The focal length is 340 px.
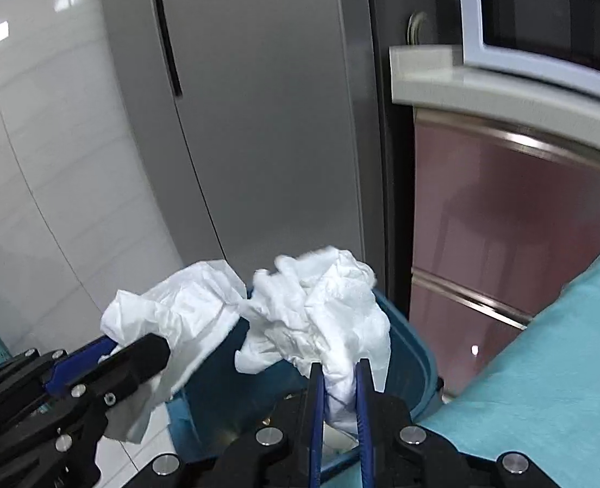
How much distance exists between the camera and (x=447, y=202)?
0.516 meters

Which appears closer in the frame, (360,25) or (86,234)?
(360,25)

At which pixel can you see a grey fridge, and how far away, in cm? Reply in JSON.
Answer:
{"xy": [253, 78], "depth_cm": 55.1}

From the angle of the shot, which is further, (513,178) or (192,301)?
(513,178)

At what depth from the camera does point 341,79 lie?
1.449 feet

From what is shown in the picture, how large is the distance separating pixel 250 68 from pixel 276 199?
281 millimetres

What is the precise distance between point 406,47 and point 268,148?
1.051ft

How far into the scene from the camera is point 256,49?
50.8 cm

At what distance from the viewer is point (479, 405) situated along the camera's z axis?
0.139m

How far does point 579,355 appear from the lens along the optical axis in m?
0.141

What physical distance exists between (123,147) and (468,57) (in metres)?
1.160

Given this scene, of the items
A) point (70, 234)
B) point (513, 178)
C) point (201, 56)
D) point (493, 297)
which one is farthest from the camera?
point (70, 234)

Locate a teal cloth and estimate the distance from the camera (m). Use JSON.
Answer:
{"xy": [579, 404], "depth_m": 0.118}

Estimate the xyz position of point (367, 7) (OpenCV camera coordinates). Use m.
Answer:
(0.087, -0.364, 0.407)

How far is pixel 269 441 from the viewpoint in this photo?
0.067 metres

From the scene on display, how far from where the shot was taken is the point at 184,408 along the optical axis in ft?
0.753

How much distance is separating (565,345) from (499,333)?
47.9 cm

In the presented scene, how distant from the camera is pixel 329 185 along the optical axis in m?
0.578

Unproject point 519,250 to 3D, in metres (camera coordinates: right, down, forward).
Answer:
(0.349, 0.000, 0.452)
